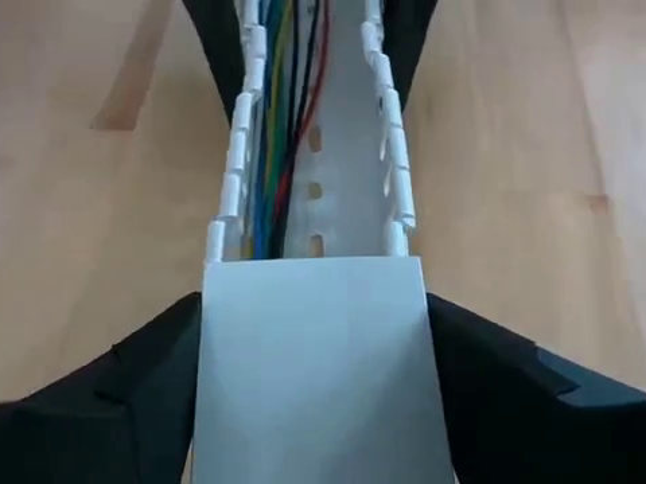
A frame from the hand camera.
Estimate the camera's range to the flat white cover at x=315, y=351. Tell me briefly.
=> 9cm, roughly.
